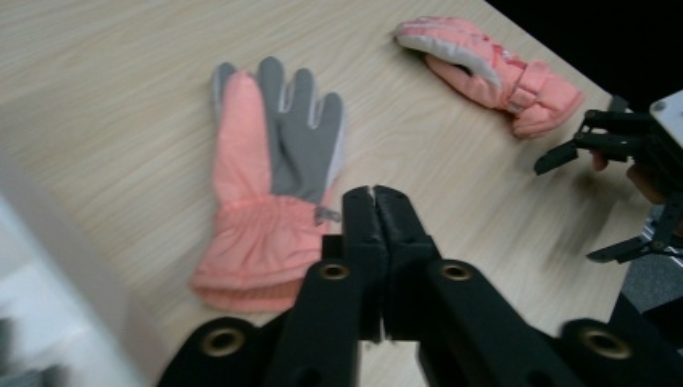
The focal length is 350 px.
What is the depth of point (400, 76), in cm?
38.5
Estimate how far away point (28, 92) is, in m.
0.278
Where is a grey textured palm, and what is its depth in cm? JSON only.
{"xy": [305, 118], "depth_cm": 29.2}
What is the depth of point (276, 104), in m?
0.290
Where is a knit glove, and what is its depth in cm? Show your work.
Pixel: (281, 128)
Endpoints: (213, 180), (330, 193)
Apparent size = √((330 - 213)² + (193 - 180)²) = 118 px
Real size ≈ 8.4 cm
Distance from the camera = focal length × real size / apparent size = 350 × 8.4 / 118 = 24.9 cm
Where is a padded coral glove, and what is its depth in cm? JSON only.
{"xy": [516, 86], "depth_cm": 36.3}
